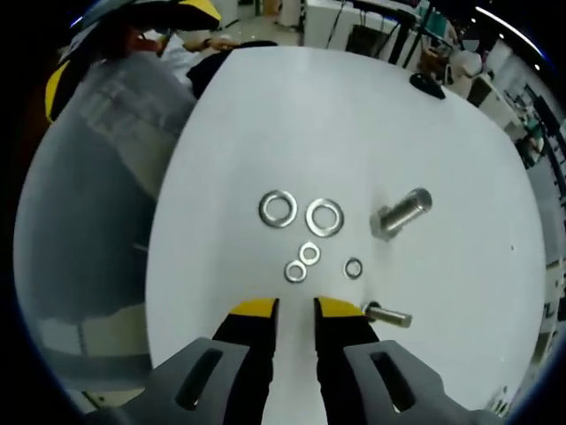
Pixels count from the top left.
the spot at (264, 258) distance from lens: 15.3 cm
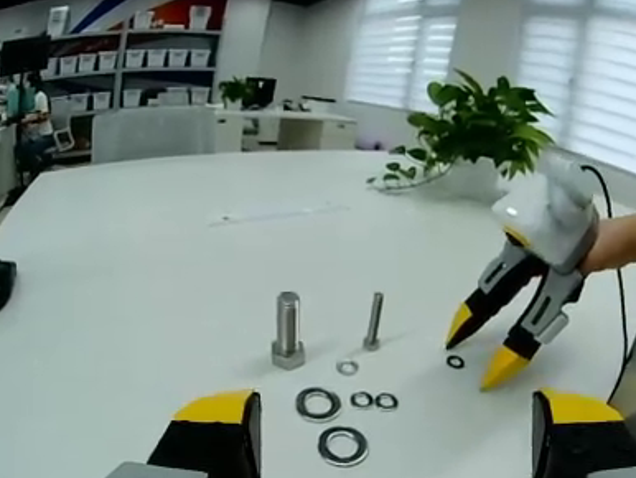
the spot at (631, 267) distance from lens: 57.6 cm
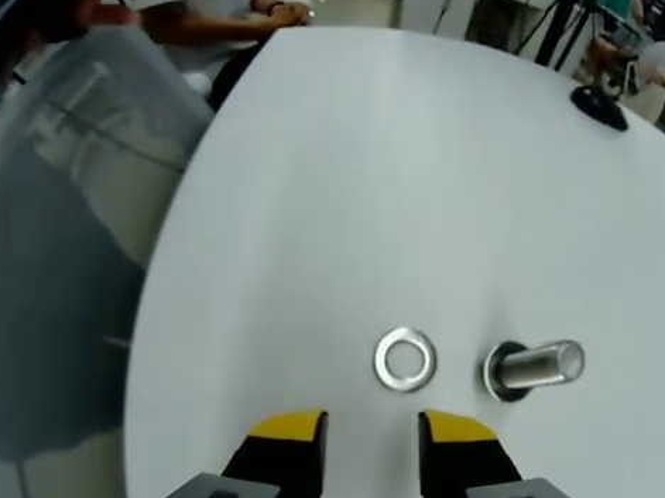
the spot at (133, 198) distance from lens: 23.4 cm
